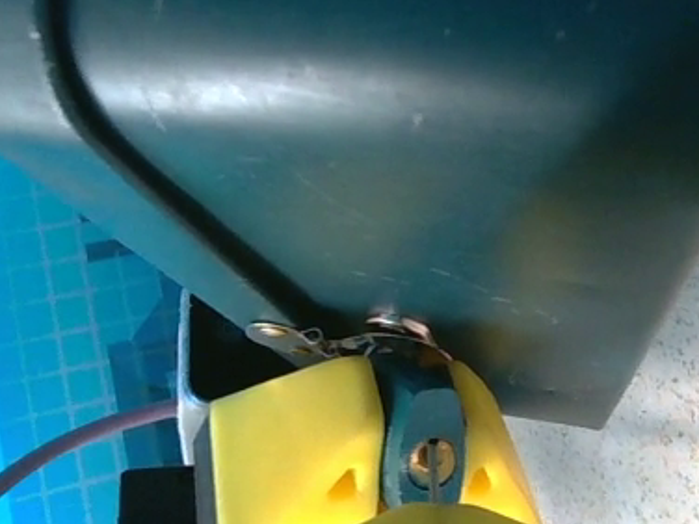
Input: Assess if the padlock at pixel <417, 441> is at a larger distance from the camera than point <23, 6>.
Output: yes
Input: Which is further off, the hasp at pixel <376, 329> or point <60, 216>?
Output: point <60, 216>
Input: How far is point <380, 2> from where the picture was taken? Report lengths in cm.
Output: 6.2 cm
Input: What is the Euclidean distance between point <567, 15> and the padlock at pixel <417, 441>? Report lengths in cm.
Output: 7.0 cm
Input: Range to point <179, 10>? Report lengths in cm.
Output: 6.6 cm
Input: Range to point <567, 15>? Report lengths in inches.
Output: 2.4 in
